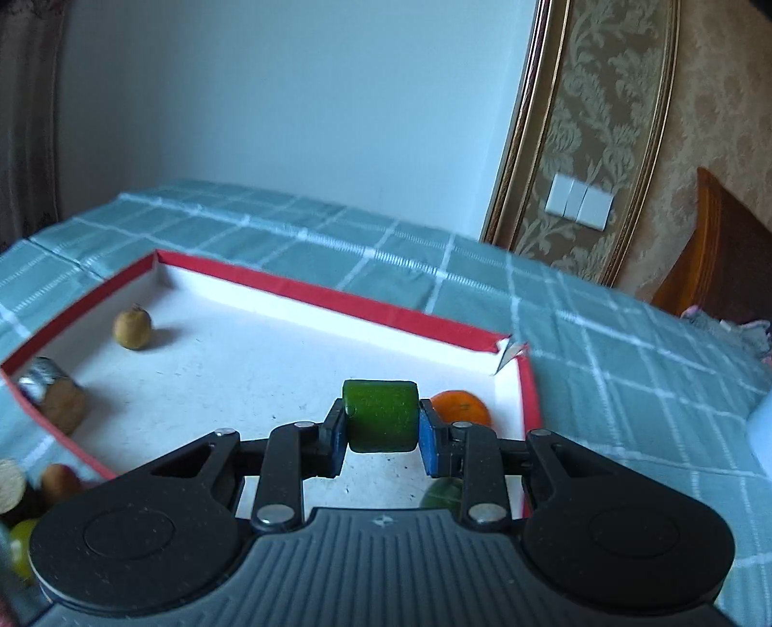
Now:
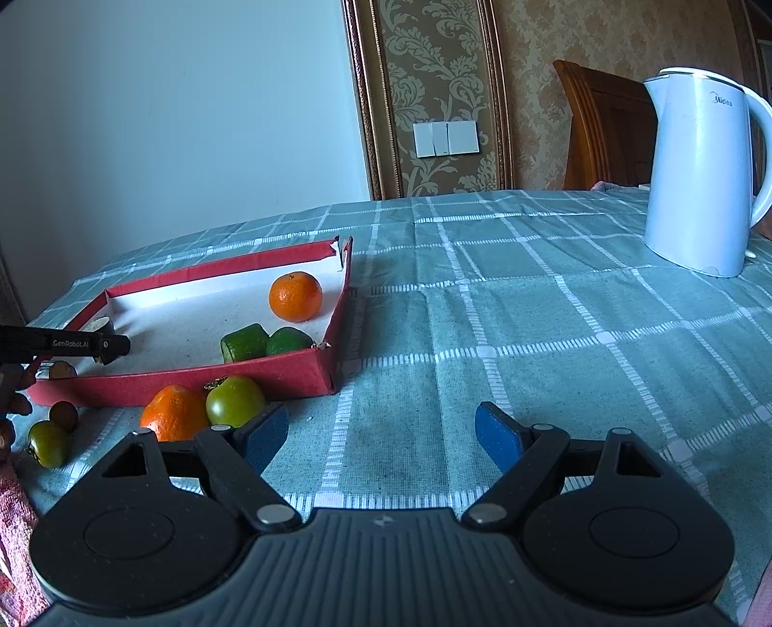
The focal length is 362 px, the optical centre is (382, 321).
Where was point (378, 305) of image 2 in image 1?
hidden
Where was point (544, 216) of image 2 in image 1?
[673, 359]
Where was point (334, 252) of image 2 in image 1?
[497, 350]
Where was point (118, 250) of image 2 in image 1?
[185, 171]
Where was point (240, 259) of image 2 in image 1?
[369, 304]
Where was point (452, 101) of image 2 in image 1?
[601, 166]
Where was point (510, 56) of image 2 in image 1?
[665, 143]
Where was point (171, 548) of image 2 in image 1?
on the gripper
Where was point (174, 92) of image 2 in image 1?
[312, 24]
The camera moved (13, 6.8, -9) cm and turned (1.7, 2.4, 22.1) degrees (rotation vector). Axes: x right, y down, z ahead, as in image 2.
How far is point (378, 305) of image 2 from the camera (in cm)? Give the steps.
In image 1: hidden, so can't triangulate
Estimated depth ≈ 30.3 cm
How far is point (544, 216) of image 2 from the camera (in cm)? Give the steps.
In image 1: (673, 359)
Lens distortion: too large to triangulate
Estimated depth ≈ 47.7 cm
